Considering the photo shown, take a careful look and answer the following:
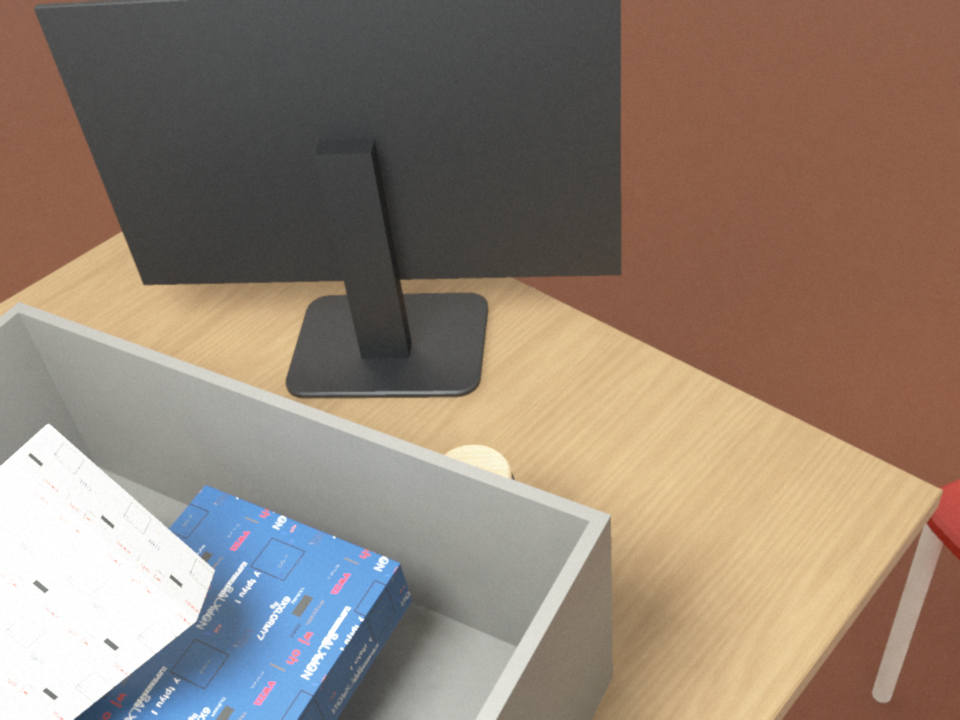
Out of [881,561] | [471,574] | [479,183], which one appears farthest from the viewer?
[479,183]

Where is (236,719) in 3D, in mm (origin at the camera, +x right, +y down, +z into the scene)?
(-175, 258, 770)

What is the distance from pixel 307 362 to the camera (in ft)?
3.992

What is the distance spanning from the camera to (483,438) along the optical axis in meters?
1.121

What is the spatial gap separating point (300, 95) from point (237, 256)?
0.720 ft

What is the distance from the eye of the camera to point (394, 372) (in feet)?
3.910

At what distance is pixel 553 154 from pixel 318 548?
440 millimetres

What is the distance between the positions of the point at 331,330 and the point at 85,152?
6.964ft

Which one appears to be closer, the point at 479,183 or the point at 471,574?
the point at 471,574

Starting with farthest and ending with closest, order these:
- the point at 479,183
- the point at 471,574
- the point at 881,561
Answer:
the point at 479,183 → the point at 881,561 → the point at 471,574

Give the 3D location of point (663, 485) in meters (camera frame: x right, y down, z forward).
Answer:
(0.180, 0.123, 1.054)

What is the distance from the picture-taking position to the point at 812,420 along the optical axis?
6.818ft

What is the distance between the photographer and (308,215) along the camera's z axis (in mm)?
1112

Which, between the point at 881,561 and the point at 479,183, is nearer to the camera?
the point at 881,561

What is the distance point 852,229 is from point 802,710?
1248mm

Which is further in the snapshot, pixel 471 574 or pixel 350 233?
pixel 350 233

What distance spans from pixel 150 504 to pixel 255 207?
12.71 inches

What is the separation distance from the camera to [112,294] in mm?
1358

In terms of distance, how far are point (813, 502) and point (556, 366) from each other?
314 mm

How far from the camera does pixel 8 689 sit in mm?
727

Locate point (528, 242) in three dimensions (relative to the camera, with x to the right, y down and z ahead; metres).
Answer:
(0.050, -0.122, 1.114)

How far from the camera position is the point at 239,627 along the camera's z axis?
0.824 m

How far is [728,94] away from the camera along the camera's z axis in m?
2.975
